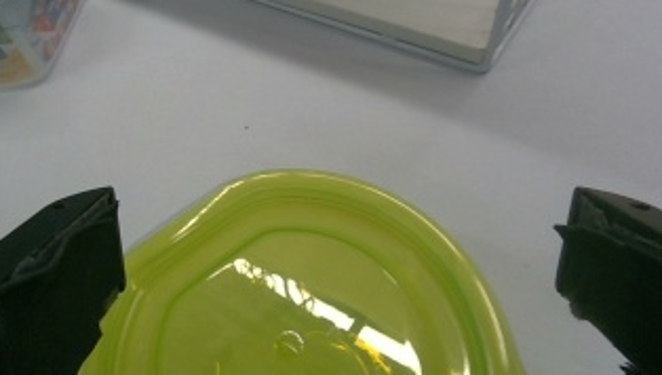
Pixel (64, 51) is how far from the camera?
Answer:
The camera is 29.5 cm from pixel (64, 51).
Which one is deeper in the image, the bowl at (306, 312) or pixel (658, 62)?
Answer:
Pixel (658, 62) lies farther out.
The bowl at (306, 312) is how far from pixel (47, 281)?
Answer:
It's about 10.0 cm.
Tell me whether pixel (509, 281) is closer to the camera than pixel (47, 281). (Y/N)
Answer:
N.
Tell me how far into the scene pixel (610, 87) sits, measured from the camera.
Answer:
Somewhere near 24.4 cm.
Compared to pixel (650, 306), how much farther from the lens is pixel (559, 234)?
Answer:
12.4 cm behind.
Kindly provide the distance between pixel (610, 87) and pixel (509, 281).
Answer:
Around 12.8 cm.
